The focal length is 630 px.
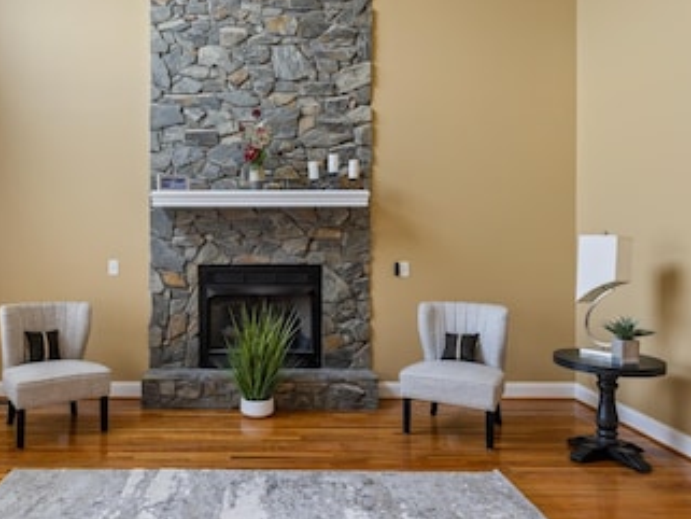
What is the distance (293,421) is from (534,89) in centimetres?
325

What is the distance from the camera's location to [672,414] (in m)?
4.23

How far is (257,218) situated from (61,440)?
220 cm

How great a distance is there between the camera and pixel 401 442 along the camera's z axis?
13.6 feet

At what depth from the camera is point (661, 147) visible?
4.31 m

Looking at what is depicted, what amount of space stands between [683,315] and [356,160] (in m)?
2.41

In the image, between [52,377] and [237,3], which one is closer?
[52,377]

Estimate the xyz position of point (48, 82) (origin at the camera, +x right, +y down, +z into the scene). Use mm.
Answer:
(-2407, -1431, 4775)

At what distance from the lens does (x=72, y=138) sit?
190 inches

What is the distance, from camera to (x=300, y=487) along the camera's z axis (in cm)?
327

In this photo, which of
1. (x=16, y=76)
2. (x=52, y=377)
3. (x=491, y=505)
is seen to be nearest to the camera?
(x=491, y=505)

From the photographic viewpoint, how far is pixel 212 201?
4.74 meters

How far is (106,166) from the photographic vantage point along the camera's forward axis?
4873mm

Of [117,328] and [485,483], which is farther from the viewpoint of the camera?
[117,328]

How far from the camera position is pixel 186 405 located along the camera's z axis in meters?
4.69

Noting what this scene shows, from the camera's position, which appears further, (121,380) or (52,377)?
(121,380)

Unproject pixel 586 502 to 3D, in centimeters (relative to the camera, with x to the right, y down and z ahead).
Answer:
(116, 119, 334)

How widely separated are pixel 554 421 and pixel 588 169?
195 centimetres

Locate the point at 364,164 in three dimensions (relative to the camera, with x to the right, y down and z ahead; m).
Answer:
(0.13, -0.77, 5.15)

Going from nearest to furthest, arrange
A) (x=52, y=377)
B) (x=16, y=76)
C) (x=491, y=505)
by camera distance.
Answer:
(x=491, y=505) < (x=52, y=377) < (x=16, y=76)

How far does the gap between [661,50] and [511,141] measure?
1266 mm

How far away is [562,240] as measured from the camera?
17.7ft

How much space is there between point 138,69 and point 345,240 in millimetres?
2172
